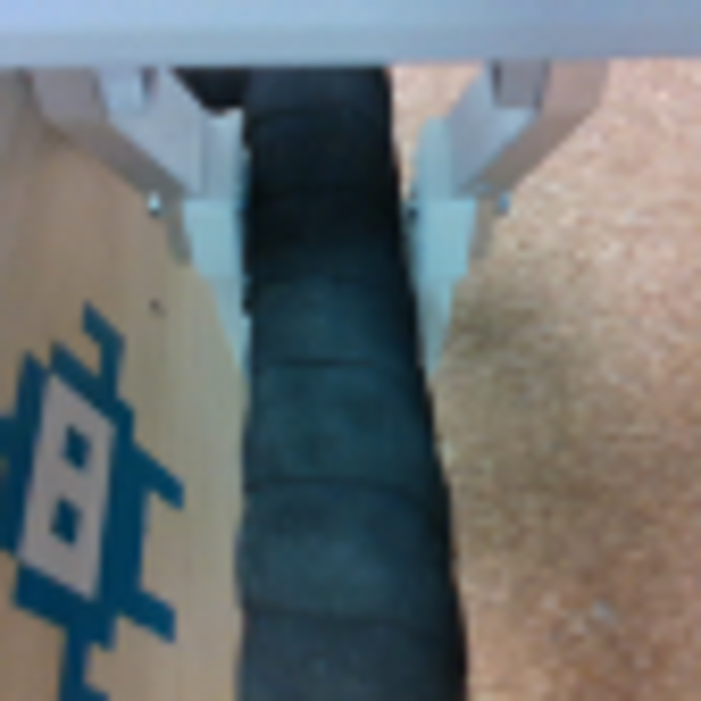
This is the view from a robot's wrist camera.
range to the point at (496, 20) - 0.084 m
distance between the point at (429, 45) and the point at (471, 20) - 0.005 m
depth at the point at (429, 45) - 0.084 m
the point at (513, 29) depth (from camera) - 0.085 m
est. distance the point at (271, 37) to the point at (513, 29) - 0.023 m
